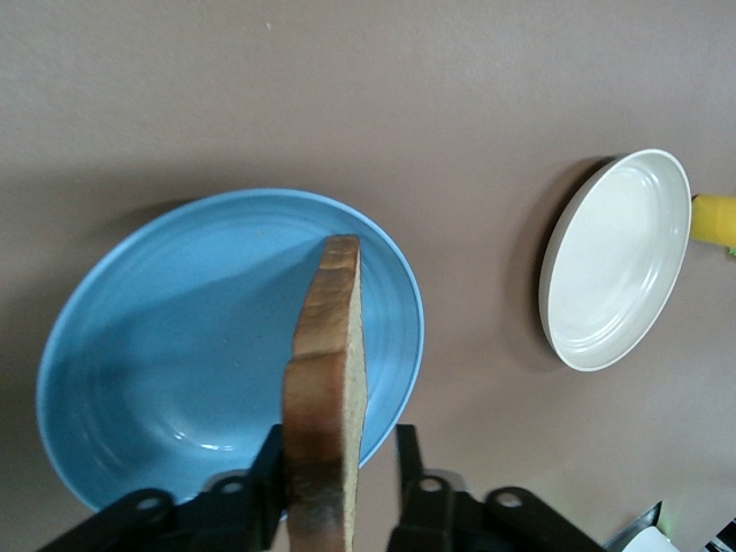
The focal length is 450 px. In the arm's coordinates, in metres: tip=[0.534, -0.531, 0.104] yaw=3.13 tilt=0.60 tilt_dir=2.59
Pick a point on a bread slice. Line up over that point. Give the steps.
Bread slice: pixel (326, 385)
Where the gripper would land: (343, 449)
Offset right in the picture ≈ -0.014 m
Offset up in the picture ≈ 0.046 m
Picture right, in the arm's axes = (cos(yaw), sin(yaw)) = (cos(3.13), sin(3.13)) = (-1.000, 0.012)
Picture up, in the arm's axes = (-sin(yaw), cos(yaw)) = (-0.012, -1.000)
Move = offset right * picture right + offset up * picture up = -0.014 * (-1.000, 0.012) + 0.046 * (-0.012, -1.000) = (0.013, -0.046) m
New position = tip + move = (0.534, -0.531) + (0.013, -0.046) = (0.547, -0.577) m
Distance to move = sqrt(0.013^2 + (-0.046)^2) = 0.048 m
Lined up to begin with (within 0.02 m)? 0.048 >= 0.02, so no
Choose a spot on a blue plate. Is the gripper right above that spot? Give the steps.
Blue plate: pixel (167, 353)
Where the gripper would land: (343, 449)
Offset right in the picture ≈ -0.047 m
Offset up in the picture ≈ 0.002 m
Picture right, in the arm's axes = (cos(yaw), sin(yaw)) = (cos(3.13), sin(3.13)) = (-1.000, 0.012)
Picture up, in the arm's axes = (-sin(yaw), cos(yaw)) = (-0.012, -1.000)
Move = offset right * picture right + offset up * picture up = -0.047 * (-1.000, 0.012) + 0.002 * (-0.012, -1.000) = (0.047, -0.003) m
New position = tip + move = (0.534, -0.531) + (0.047, -0.003) = (0.581, -0.534) m
Distance to move = sqrt(0.047^2 + (-0.003)^2) = 0.047 m
Lined up (within 0.02 m)? 0.047 >= 0.02, so no
